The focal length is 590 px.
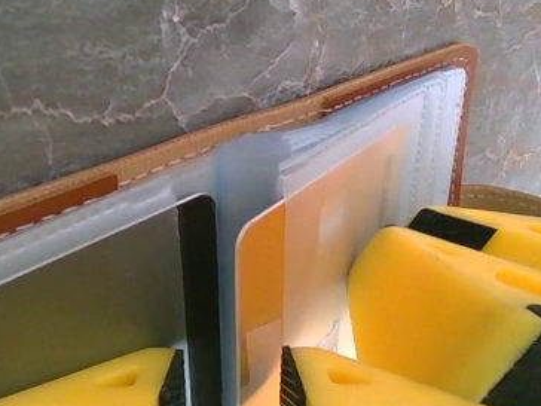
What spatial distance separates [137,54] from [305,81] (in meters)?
0.037

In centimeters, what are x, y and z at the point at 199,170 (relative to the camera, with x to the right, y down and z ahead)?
(-1.1, -0.5, 8.7)

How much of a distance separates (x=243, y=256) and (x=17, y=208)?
33 millimetres

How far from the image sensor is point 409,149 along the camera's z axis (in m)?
0.128

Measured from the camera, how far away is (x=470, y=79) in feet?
0.484

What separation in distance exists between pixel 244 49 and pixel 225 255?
3.2 centimetres

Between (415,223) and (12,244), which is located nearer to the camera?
(12,244)

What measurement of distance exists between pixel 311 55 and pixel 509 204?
85 mm

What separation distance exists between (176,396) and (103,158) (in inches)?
1.46

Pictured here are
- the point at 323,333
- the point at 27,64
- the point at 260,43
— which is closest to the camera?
the point at 27,64

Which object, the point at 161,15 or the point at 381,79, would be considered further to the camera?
the point at 381,79

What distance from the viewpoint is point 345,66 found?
0.366 feet

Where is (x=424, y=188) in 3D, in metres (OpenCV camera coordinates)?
(0.036, -0.004, 0.139)

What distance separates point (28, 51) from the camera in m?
0.066

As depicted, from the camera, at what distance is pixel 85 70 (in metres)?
0.072

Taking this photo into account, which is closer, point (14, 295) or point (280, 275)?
point (14, 295)

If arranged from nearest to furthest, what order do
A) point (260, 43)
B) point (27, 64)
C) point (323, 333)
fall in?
point (27, 64), point (260, 43), point (323, 333)

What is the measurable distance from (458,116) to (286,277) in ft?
0.232

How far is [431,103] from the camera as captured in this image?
0.131 meters

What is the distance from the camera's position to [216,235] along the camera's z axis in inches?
3.61

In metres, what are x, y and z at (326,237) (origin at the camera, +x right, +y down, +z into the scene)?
(0.010, 0.006, 0.106)

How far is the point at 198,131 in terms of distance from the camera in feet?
0.292

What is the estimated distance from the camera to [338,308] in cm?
11.9
